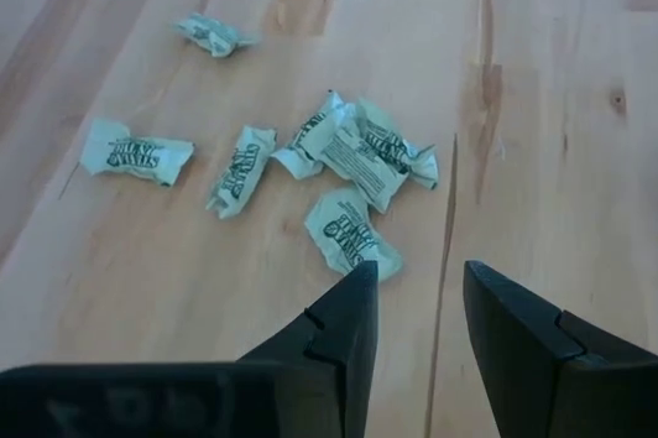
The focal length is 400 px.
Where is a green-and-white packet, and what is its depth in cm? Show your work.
Position in the image: (350, 243)
Edges: (324, 256), (371, 226)
Span in pixels = sqrt((371 - 324)^2 + (256 - 226)^2) = 56 px
Actual span: about 2.6 cm
Depth = focal length * actual span / span in pixels = 400 * 2.6 / 56 = 18.6 cm
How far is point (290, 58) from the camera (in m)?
0.242
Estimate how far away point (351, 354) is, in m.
0.065
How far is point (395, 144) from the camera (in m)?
0.197
